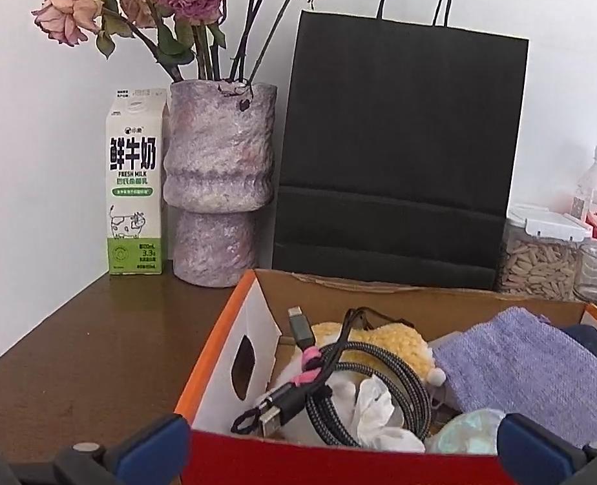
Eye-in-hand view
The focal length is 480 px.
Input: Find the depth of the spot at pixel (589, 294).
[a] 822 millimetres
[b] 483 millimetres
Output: b
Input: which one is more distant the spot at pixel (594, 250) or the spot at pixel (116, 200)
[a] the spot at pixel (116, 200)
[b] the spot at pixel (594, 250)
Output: a
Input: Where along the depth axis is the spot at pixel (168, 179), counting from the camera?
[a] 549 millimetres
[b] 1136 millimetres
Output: a
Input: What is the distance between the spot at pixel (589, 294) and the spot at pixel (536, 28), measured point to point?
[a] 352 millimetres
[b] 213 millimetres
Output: a
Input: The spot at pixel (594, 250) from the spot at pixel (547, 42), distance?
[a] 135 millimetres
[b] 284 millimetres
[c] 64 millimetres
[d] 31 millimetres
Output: b
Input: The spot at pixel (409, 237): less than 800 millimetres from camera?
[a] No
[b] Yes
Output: b
